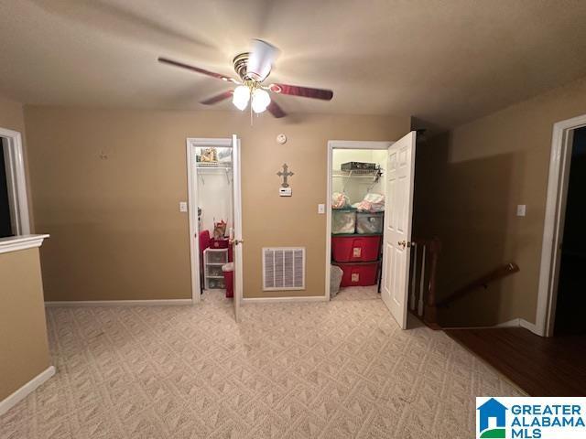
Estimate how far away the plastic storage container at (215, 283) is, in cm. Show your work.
Endpoints: (205, 283), (224, 283)
Physical span ≈ 28.9 cm
Span in the image = 224 − 205 = 19 px
Focal length ≈ 230 px
Depth = focal length × physical span ÷ span in the image = 230 × 28.9 ÷ 19 = 349.8 cm
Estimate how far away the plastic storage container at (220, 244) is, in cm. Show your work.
Endpoints: (209, 243), (228, 243)
Physical span ≈ 27.7 cm
Span in the image = 228 − 209 = 19 px
Depth = focal length × physical span ÷ span in the image = 230 × 27.7 ÷ 19 = 335.3 cm
